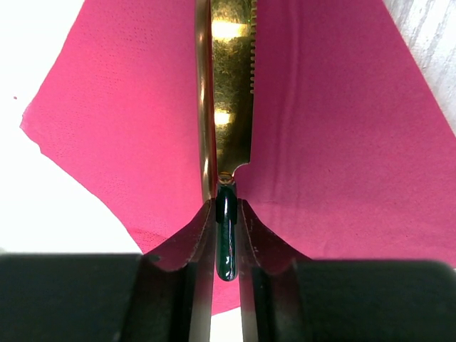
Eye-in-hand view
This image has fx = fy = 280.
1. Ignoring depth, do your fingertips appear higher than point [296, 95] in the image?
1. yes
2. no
2
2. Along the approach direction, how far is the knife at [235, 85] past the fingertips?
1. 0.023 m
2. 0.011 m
1
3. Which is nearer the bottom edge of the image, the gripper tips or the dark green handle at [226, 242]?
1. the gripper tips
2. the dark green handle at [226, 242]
2
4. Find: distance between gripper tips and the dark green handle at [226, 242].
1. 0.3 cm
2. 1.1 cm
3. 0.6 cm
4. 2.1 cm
4
